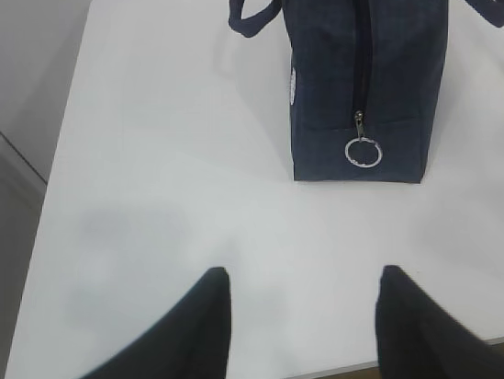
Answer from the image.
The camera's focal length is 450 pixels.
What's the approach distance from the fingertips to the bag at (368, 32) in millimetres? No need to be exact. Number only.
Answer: 207
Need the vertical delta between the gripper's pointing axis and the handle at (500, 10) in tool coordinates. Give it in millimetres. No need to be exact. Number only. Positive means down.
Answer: -68
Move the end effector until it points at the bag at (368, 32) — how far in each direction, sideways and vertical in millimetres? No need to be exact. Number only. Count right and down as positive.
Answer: (45, -56)
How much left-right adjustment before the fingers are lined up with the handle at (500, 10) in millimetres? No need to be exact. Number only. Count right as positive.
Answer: 141
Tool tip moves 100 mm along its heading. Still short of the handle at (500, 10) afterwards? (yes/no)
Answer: yes
